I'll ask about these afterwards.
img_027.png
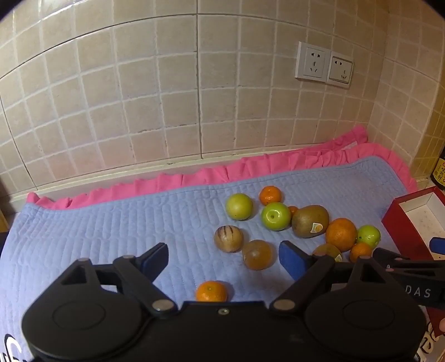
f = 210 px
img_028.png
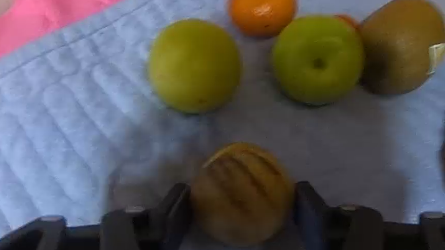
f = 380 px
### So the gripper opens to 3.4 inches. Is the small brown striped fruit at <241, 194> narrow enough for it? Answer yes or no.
Yes

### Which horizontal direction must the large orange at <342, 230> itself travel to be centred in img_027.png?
Left

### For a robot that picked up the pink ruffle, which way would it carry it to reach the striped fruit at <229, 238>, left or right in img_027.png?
Left

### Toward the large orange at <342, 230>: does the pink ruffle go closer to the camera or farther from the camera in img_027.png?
Closer

